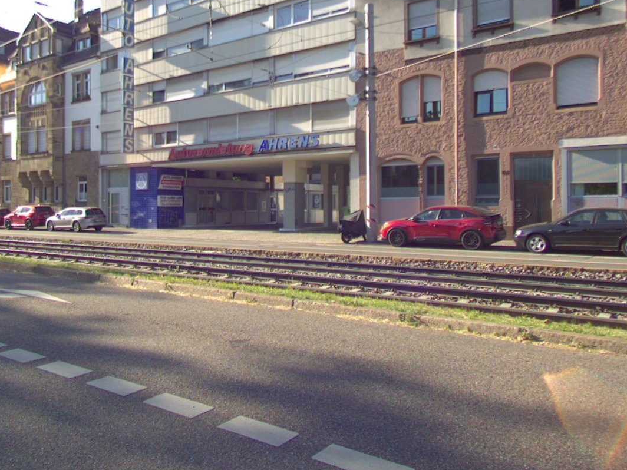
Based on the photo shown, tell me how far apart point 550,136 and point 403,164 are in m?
5.97

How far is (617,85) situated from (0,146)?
43592mm

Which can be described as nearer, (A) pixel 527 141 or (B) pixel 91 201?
(A) pixel 527 141

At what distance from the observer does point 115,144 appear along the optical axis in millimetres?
38236

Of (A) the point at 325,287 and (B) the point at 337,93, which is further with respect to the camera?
(B) the point at 337,93

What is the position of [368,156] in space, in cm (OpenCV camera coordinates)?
(250, -360, 2852)

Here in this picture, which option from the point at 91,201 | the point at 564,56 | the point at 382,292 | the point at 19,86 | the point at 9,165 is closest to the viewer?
the point at 382,292

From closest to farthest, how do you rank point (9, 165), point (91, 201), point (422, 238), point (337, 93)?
1. point (422, 238)
2. point (337, 93)
3. point (91, 201)
4. point (9, 165)

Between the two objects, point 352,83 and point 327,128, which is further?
point 327,128

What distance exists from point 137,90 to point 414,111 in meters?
18.9

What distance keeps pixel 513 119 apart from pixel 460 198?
3.71 meters

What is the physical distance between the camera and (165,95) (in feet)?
117

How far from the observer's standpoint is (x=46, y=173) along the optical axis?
4119cm

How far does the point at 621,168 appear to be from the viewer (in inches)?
923

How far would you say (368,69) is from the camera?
2467 cm

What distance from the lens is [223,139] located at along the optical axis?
33272 millimetres

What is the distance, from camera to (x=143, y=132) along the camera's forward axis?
1442 inches

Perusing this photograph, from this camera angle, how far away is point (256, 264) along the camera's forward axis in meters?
14.7

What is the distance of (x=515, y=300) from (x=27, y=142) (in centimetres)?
4198

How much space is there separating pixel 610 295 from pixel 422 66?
18.0m

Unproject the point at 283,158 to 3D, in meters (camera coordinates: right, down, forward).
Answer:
(-1.57, -3.86, 30.60)

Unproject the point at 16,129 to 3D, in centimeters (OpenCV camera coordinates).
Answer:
(-2333, -804, 4289)

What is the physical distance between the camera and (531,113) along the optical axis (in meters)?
24.9
